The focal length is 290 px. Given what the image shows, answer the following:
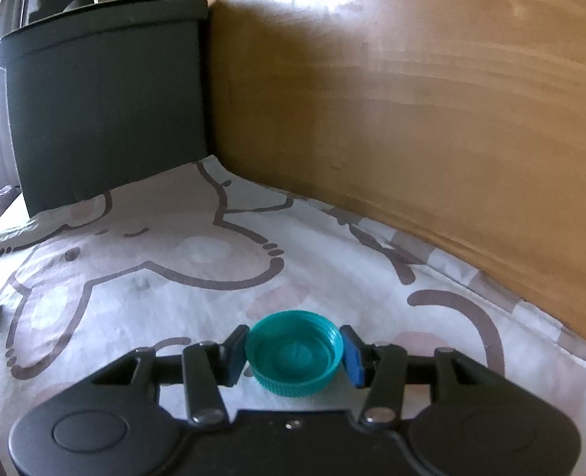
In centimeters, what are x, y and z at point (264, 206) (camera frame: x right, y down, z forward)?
(-3.3, -3.6, 33.7)

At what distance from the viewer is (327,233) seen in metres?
0.267

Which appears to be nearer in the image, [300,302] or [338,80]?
[300,302]

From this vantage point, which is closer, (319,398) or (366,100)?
(319,398)

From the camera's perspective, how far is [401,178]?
8.95 inches

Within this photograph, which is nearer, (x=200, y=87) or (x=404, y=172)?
(x=404, y=172)

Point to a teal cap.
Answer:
[294, 356]

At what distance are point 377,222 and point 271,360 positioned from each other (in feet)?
0.576

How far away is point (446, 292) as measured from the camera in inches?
7.11

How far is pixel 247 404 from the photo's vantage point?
0.126 meters

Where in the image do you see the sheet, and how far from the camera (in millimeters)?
(133, 262), 261 millimeters

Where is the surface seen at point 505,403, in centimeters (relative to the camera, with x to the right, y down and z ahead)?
(5.1, 3.8, 4.7)

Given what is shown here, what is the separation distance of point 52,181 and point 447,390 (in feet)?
1.745

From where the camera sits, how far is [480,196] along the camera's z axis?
17.4cm

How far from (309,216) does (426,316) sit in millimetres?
159

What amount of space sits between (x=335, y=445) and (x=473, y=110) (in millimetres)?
205

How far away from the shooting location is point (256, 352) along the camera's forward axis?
0.124 metres

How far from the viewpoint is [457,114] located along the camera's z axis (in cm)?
16.8

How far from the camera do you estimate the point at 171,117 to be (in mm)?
437
